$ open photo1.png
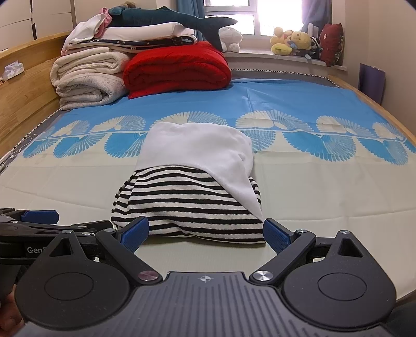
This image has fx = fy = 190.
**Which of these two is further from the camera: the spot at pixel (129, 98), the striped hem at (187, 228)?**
the spot at pixel (129, 98)

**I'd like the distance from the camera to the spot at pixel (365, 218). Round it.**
roughly 0.30 m

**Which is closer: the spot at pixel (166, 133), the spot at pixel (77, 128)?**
the spot at pixel (166, 133)

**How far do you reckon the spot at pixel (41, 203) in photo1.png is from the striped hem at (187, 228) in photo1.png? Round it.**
roughly 0.45 m

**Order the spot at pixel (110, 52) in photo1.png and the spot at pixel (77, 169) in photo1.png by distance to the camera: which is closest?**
the spot at pixel (77, 169) in photo1.png

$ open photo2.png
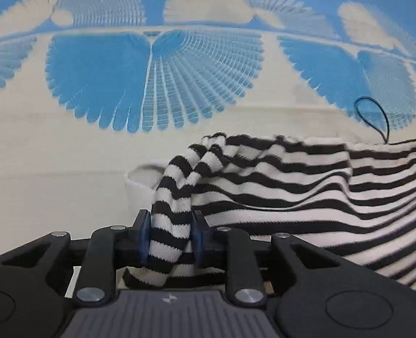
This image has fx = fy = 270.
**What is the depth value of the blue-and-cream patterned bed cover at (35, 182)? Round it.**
roughly 0.20 m

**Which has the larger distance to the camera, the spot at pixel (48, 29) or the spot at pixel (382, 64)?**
the spot at pixel (382, 64)

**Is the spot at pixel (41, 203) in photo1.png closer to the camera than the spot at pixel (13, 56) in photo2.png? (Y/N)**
N

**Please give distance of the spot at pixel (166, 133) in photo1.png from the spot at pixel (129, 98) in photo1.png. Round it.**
roughly 0.71 m

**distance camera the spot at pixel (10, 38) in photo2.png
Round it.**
roughly 0.27 m

